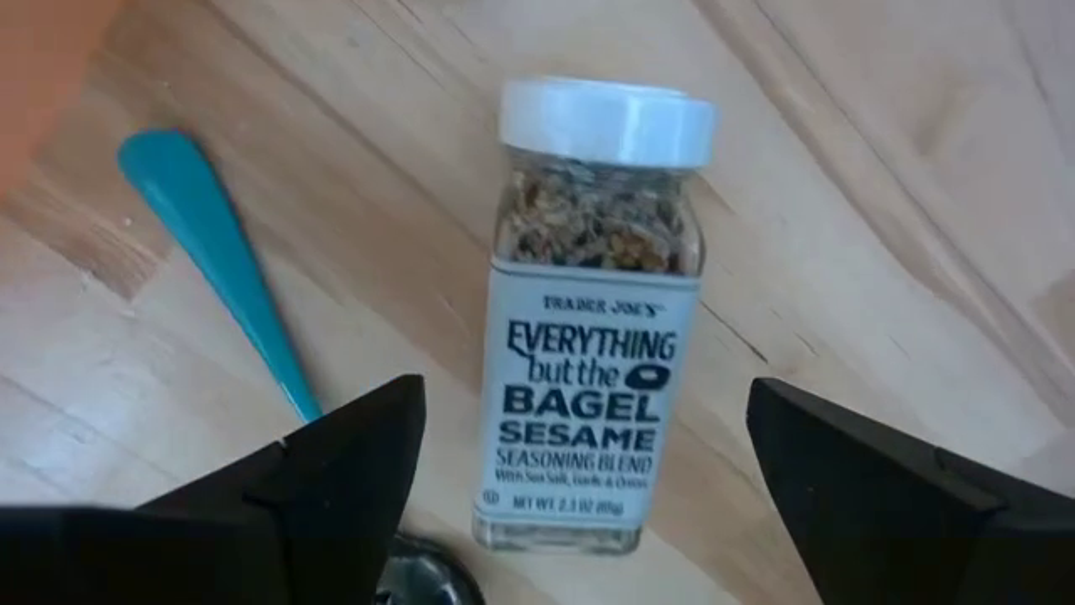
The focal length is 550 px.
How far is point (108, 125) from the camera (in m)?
0.134
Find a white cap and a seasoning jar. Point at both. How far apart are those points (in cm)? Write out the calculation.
White cap: at (607, 116), depth ~ 9.8 cm
Seasoning jar: at (587, 328), depth ~ 11.1 cm
Gap in the image plane ~ 3.8 cm
Depth gap = 11.1 - 9.8 = 1.3 cm
Straight-line distance = sqrt(gap in the image plane**2 + depth gap**2) = sqrt(3.8**2 + 1.3**2) = 4.0 cm
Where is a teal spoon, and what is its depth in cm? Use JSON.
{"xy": [220, 268], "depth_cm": 14.5}
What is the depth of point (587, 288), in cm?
10.7
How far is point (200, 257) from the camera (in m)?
0.143
